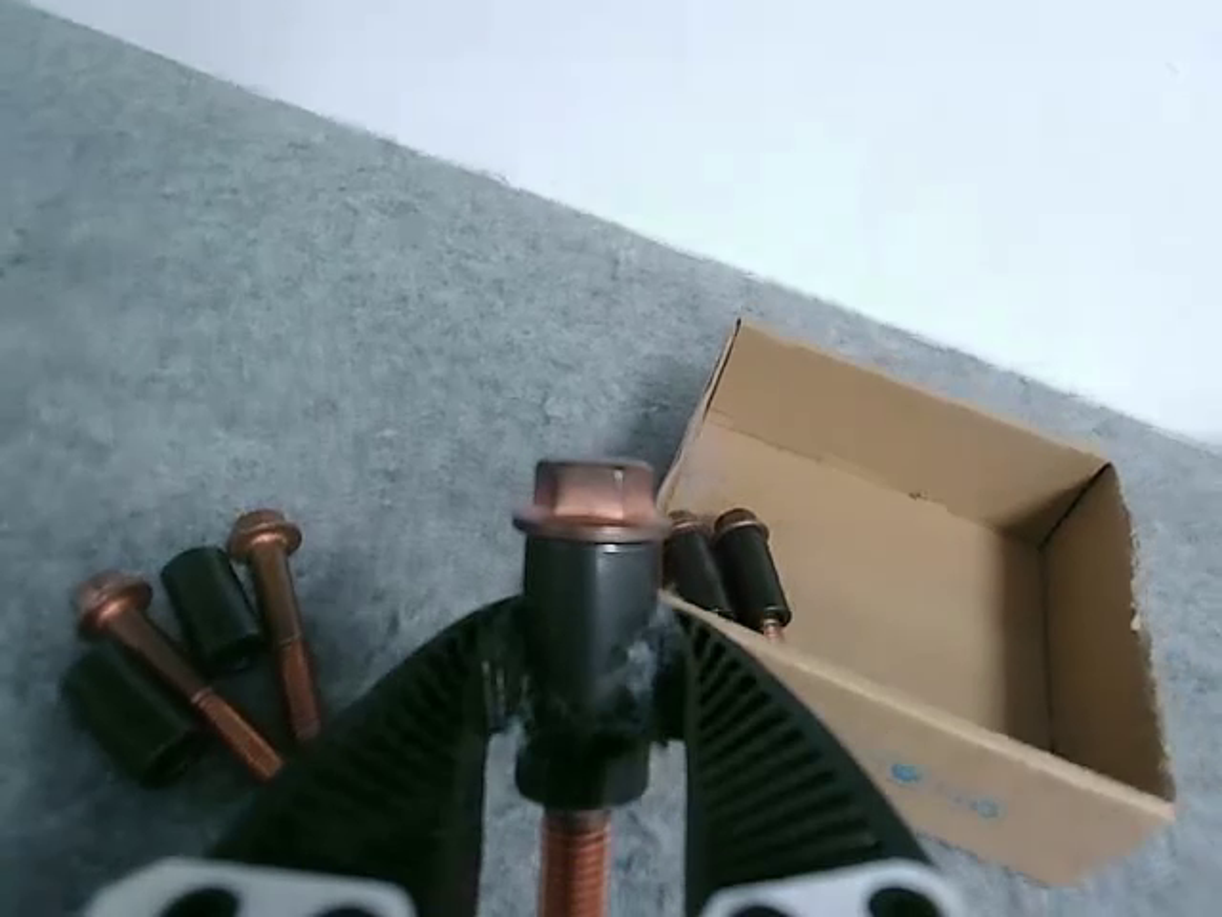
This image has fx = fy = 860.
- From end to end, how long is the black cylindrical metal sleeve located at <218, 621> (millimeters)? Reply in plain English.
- About 37 mm.
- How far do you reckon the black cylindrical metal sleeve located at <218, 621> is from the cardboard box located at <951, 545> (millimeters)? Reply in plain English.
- They're about 260 mm apart.
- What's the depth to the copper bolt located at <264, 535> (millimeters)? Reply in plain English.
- It's about 256 mm away.
